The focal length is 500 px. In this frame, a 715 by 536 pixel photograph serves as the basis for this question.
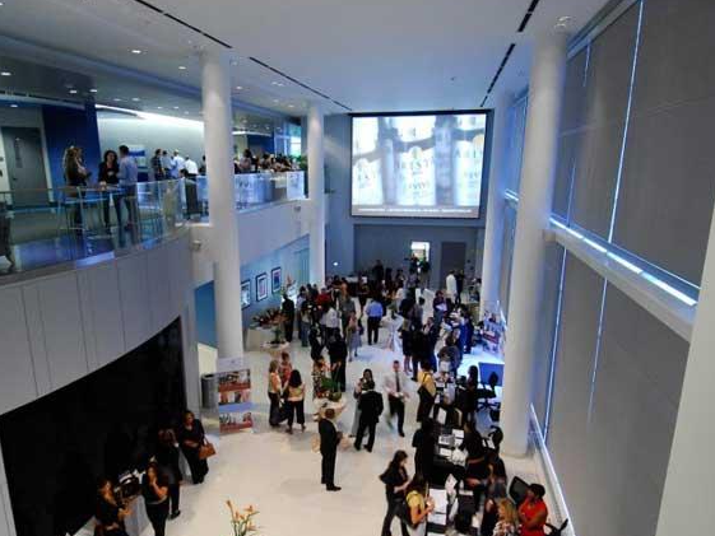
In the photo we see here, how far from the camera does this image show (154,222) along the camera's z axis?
29.4 ft

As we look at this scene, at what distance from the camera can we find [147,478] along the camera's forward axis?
6319 mm

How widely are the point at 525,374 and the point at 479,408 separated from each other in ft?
6.51

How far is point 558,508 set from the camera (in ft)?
24.2

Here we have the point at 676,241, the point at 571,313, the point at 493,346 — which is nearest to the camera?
the point at 676,241

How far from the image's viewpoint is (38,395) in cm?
543

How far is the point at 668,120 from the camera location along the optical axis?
15.0 feet

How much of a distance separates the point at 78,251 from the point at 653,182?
6909mm

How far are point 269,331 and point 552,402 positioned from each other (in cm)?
835

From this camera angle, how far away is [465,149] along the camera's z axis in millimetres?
20743

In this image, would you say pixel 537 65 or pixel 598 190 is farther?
pixel 537 65

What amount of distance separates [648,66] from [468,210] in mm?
16002

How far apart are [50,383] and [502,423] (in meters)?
7.58

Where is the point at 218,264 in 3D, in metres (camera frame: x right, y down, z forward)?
(-2.92, -0.07, 10.33)

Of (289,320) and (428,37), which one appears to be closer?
(428,37)

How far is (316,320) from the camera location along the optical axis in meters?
14.1

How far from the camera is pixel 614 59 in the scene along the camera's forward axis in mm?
6362

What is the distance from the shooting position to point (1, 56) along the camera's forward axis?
913 cm

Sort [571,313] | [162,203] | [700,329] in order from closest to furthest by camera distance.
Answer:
[700,329], [571,313], [162,203]

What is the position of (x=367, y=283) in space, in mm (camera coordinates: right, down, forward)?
(352, 586, 18728)

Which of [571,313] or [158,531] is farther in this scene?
[571,313]

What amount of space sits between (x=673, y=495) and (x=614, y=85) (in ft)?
16.7

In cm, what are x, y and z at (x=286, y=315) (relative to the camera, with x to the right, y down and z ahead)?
(-216, 142, 1487)
